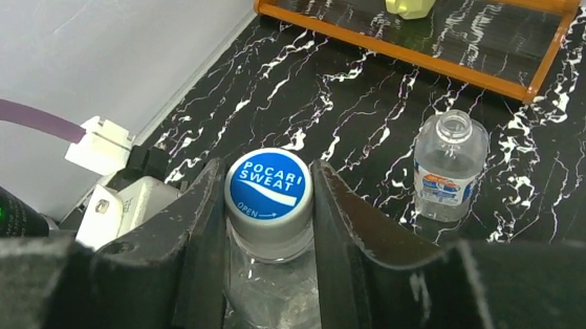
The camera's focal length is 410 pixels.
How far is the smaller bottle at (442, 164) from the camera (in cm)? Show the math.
Physical span ≈ 6.3 cm
Endpoints: (414, 157), (481, 174)
Span in the image = sqrt((481 - 414)^2 + (174 - 157)^2) = 69 px
Depth = focal length * physical span / span in the image = 410 * 6.3 / 69 = 37.4 cm
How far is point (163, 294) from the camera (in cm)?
6.4
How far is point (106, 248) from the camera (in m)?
0.076
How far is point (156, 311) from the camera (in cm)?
6.1
